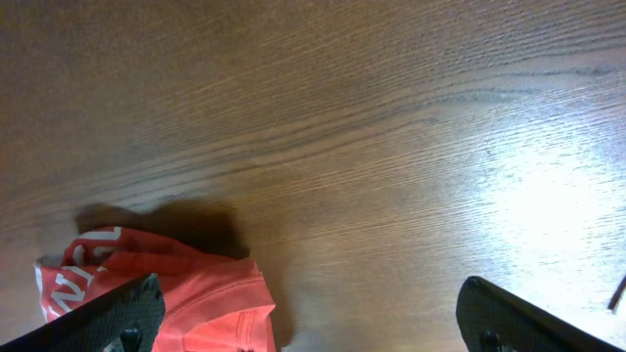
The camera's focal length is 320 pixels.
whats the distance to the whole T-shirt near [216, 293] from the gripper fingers 160 millimeters.
